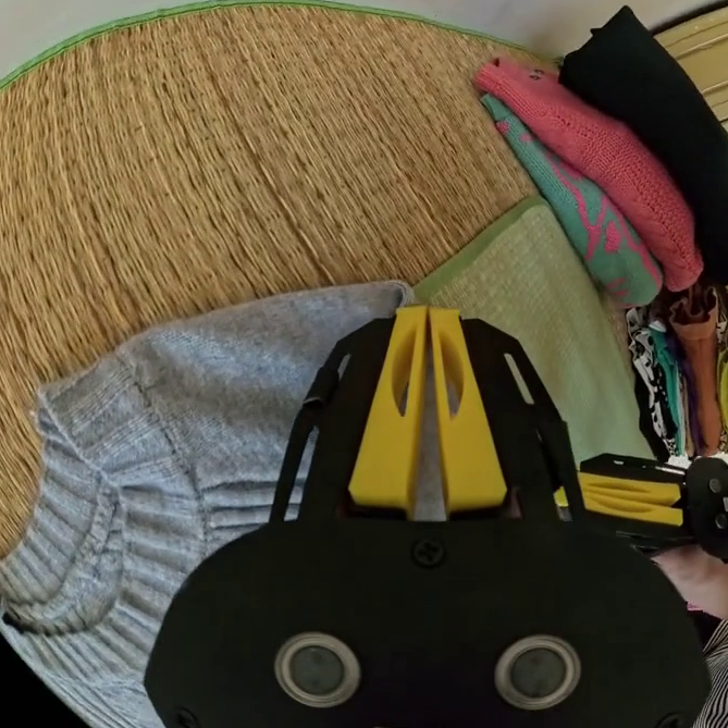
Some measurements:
1. How far does the spot at pixel (x=548, y=121) lie from the point of view of this shot?
(a) 0.221 m
(b) 0.548 m
(c) 0.348 m
(d) 0.864 m
(a)
2. Which sits further from the lens, the spot at pixel (x=638, y=303) or the spot at pixel (x=287, y=323)?
(a) the spot at pixel (x=638, y=303)
(b) the spot at pixel (x=287, y=323)
(a)
3. Which one is closer up, the spot at pixel (x=466, y=105) or the spot at pixel (x=653, y=404)?
(a) the spot at pixel (x=653, y=404)
(b) the spot at pixel (x=466, y=105)
(b)
